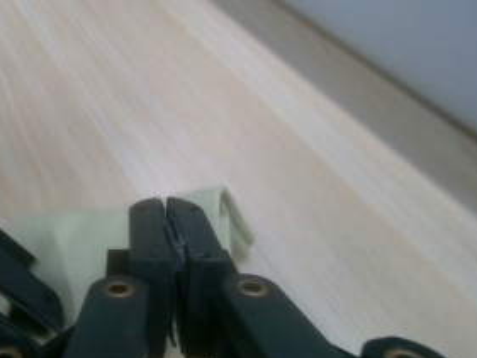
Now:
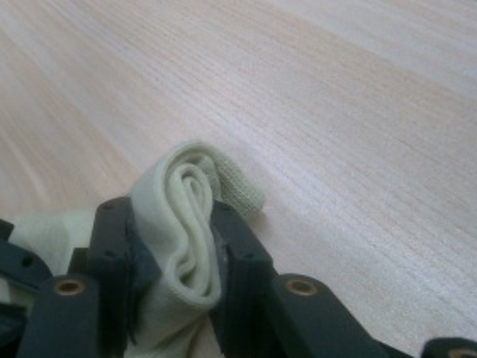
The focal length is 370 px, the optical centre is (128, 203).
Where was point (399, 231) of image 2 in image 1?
[326, 295]
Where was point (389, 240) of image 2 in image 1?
[319, 299]
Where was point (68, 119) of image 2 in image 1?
[88, 138]
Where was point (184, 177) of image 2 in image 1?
moved
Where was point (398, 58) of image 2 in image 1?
[346, 176]
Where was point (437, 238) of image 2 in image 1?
[349, 305]
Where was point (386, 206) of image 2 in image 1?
[321, 275]
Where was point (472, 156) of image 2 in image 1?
[378, 256]
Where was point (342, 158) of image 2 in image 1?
[298, 234]
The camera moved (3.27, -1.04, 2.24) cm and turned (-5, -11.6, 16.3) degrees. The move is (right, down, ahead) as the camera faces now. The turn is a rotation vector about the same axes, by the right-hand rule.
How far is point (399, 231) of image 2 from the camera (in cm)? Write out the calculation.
In image 1: (326, 295)
Lens distortion: small
Corrected for the turn = (326, 295) rotated by (5, 11.6, -16.3) degrees = (448, 194)
Parallax in x = 448 − 399 = 49 px
Pixels from centre = 448 − 128 = 320 px
Depth = (focal length × move right − pixels from centre × move ahead) / parallax = (370 × 3.27 − 320 × 2.24) / 49 = (1209.9 − 716.8) / 49 = 493.1 / 49 = 10.1 cm
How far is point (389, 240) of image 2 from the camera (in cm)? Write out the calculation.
In image 1: (319, 299)
Lens distortion: small
Corrected for the turn = (319, 299) rotated by (5, 11.6, -16.3) degrees = (441, 201)
Parallax in x = 441 − 389 = 52 px
Pixels from centre = 441 − 128 = 313 px
Depth = (focal length × move right − pixels from centre × move ahead) / parallax = (370 × 3.27 − 313 × 2.24) / 52 = (1209.9 − 701.12) / 52 = 508.78 / 52 = 9.8 cm
